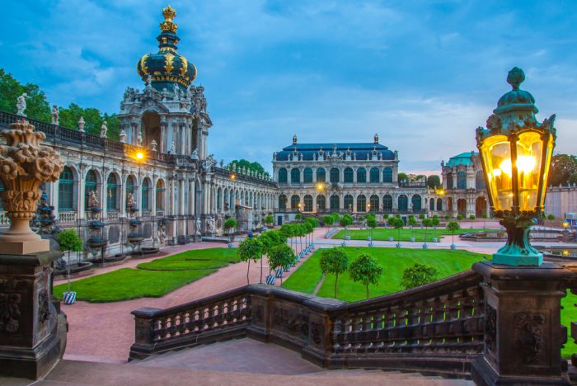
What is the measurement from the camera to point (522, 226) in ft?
14.3

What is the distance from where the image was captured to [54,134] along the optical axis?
25.8 m

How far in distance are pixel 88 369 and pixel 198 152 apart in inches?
1830

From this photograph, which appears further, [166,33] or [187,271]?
[166,33]

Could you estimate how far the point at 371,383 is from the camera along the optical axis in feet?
15.7

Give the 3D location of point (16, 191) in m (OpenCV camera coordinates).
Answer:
(-3.47, -0.02, 5.29)

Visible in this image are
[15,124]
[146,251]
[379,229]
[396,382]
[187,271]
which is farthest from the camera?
[379,229]

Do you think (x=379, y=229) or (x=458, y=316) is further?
(x=379, y=229)

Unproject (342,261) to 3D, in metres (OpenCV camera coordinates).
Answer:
(2.43, 3.10, 18.69)

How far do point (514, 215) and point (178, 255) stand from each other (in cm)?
3184

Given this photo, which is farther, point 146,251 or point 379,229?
point 379,229

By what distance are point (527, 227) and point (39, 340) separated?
5.84m

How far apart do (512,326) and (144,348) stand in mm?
8709

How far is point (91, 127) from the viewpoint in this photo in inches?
2466

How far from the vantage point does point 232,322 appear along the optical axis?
9.38 m

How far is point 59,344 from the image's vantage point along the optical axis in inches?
221

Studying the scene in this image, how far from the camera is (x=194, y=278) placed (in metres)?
23.2

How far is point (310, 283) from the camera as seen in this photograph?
2292 cm

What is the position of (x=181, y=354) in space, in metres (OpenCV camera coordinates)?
(-2.29, 3.46, 8.91)

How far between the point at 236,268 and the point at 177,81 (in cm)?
2966

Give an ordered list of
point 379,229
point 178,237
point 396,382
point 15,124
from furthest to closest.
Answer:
point 379,229, point 178,237, point 15,124, point 396,382

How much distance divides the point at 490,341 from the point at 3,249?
5711 millimetres

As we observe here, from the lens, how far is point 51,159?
5473mm
